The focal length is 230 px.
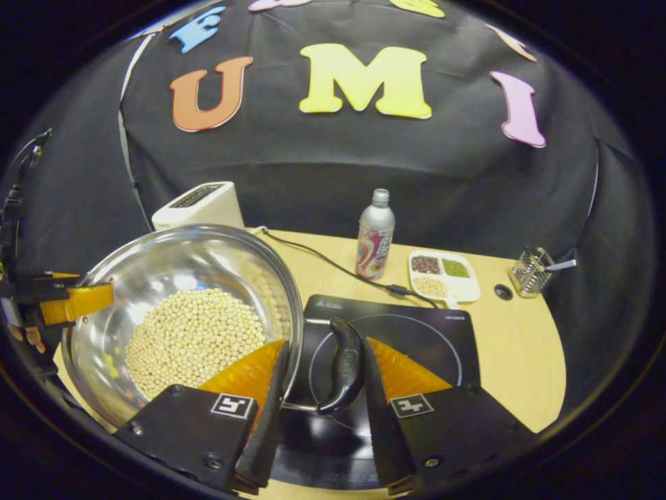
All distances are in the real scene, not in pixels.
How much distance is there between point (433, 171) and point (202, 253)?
605mm

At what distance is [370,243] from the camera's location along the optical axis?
418 mm

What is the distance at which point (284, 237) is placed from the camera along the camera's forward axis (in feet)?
2.027

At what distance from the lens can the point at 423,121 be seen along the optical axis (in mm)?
478

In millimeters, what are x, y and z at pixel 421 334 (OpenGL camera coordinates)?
(134, -141, -293)

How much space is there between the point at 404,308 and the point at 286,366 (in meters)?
0.269

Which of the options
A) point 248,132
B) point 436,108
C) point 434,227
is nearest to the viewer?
point 436,108

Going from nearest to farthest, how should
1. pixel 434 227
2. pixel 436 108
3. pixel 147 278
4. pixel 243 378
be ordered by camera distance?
pixel 243 378, pixel 147 278, pixel 436 108, pixel 434 227

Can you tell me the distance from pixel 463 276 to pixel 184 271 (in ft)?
1.751

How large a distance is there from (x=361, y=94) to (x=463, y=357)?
2.298ft

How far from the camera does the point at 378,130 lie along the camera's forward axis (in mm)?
525

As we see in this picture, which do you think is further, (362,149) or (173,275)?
(362,149)

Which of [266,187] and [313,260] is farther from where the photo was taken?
[266,187]

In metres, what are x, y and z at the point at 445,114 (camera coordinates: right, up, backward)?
(0.314, 0.421, -0.446)

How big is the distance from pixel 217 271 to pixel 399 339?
10.43 inches

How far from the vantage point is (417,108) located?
45.9cm

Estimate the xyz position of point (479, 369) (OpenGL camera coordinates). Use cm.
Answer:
(21.6, -19.3, -22.6)

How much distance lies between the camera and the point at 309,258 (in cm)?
53.5

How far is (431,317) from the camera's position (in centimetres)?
31.9

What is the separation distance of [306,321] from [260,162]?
553mm

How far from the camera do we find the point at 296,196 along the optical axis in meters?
0.681

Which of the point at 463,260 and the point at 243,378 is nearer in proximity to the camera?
the point at 243,378

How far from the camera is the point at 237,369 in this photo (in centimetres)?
9.3
